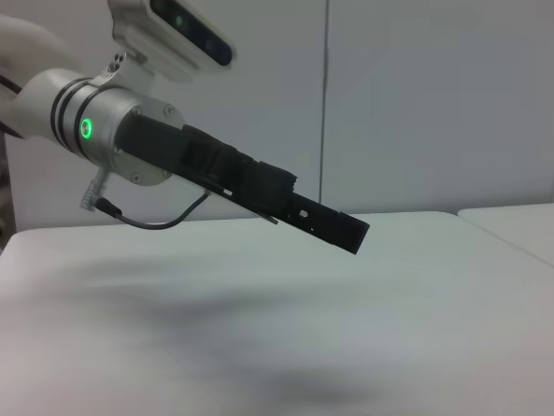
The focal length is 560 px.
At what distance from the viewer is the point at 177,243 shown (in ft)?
2.218

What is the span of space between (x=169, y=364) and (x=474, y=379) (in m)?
0.225

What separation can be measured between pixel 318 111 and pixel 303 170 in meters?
0.083

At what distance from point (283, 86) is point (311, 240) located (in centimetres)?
20.9

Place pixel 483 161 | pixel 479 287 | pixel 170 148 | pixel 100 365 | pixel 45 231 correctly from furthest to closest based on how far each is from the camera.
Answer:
1. pixel 483 161
2. pixel 45 231
3. pixel 479 287
4. pixel 100 365
5. pixel 170 148

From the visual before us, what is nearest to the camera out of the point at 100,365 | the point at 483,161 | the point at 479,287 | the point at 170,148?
the point at 170,148

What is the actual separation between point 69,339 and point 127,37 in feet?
0.780

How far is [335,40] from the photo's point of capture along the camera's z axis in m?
0.747

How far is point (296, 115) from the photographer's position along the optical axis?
764 millimetres

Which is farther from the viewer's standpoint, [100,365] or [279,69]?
[279,69]

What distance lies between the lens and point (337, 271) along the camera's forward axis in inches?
23.90

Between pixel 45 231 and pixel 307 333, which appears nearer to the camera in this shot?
pixel 307 333

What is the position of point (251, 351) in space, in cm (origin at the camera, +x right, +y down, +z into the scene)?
(-2.0, 11.2, 44.4)

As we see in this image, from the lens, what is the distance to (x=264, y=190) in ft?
1.164

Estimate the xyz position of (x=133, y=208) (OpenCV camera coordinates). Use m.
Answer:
(-0.187, 0.000, 0.742)

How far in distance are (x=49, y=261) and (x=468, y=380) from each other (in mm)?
435

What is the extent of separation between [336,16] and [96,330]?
1.623 feet

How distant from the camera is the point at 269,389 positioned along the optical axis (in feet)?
1.299

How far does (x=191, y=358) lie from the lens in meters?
0.432

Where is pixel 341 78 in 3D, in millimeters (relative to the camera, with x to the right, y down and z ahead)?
(87, -175, 764)

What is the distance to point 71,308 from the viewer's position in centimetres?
50.7

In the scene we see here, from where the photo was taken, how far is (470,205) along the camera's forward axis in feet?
2.874

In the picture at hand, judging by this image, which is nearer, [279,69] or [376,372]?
[376,372]
